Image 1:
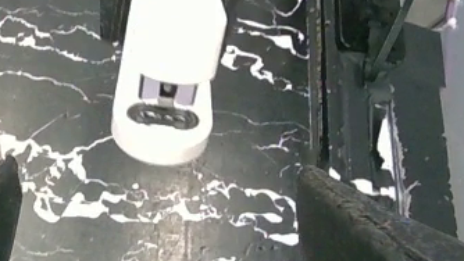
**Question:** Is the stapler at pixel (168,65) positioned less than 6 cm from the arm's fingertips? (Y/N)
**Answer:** Y

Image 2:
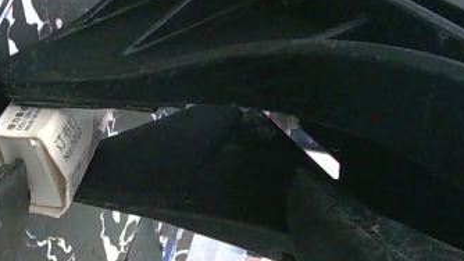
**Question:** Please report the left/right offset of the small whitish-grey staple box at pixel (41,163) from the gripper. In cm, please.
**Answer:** Best guess: 3 cm left.

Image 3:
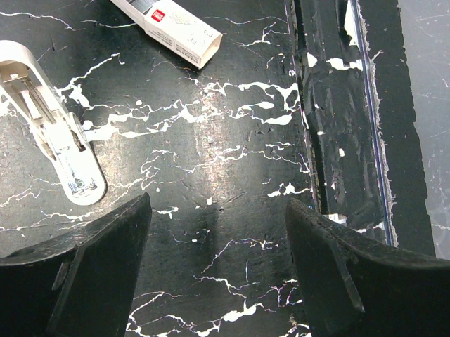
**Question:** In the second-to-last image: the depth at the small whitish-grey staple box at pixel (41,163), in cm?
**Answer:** Its depth is about 15 cm.

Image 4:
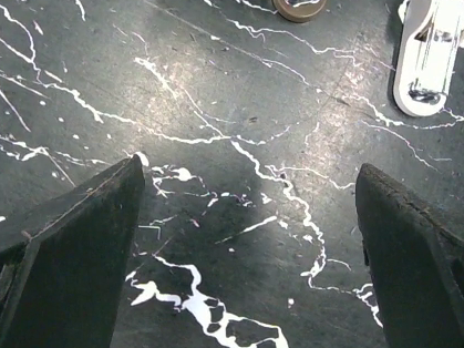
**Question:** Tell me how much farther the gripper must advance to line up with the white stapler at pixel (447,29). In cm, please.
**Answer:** The white stapler at pixel (447,29): 9 cm.

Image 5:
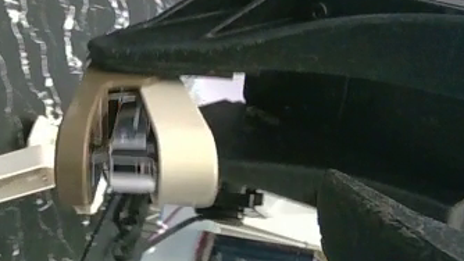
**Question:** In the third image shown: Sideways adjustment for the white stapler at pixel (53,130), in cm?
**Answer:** Probably 11 cm left.

